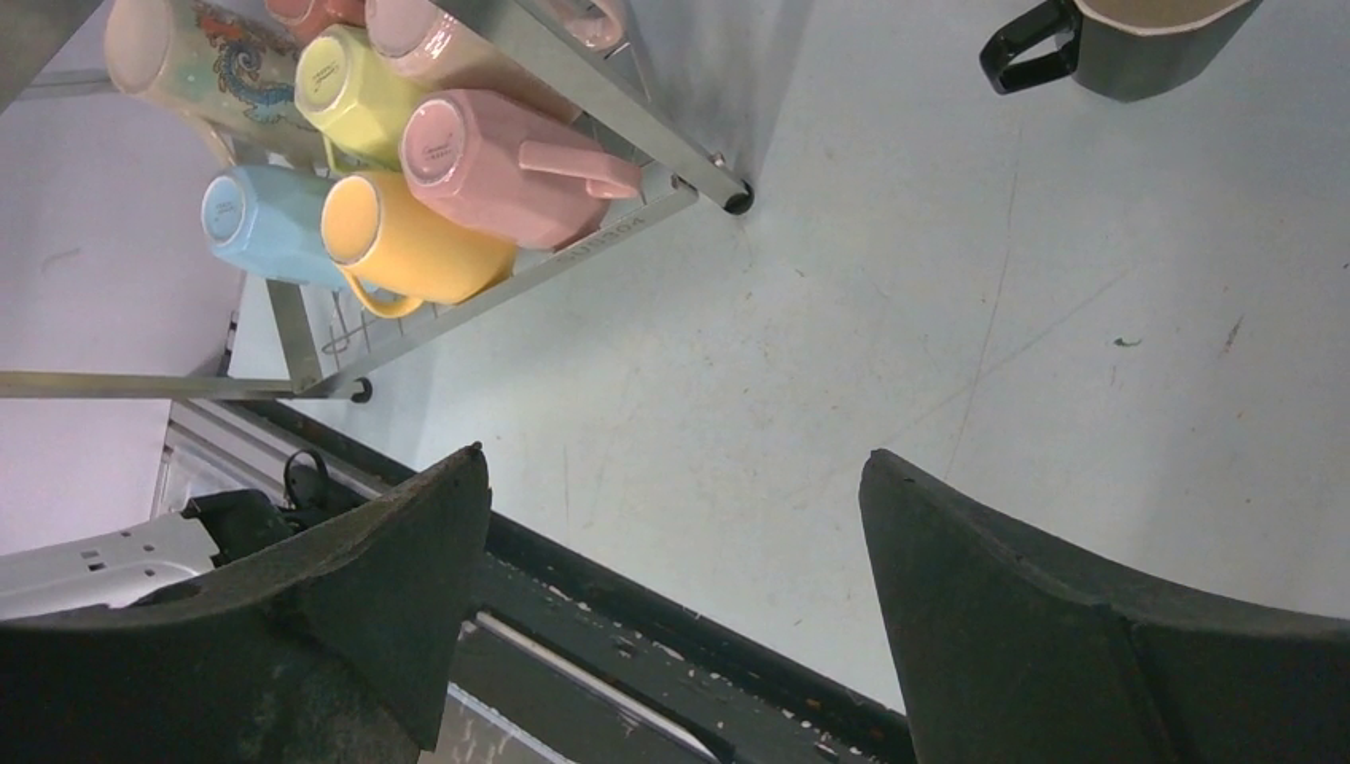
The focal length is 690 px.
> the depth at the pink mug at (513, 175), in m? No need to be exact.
Approximately 0.37 meters.
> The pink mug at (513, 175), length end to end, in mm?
Roughly 124 millimeters.
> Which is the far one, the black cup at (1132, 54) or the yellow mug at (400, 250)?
My answer is the yellow mug.
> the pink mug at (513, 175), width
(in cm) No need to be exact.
Looks like 7 centimeters.
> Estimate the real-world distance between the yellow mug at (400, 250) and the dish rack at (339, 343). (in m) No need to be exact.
Best guess: 0.20 meters.
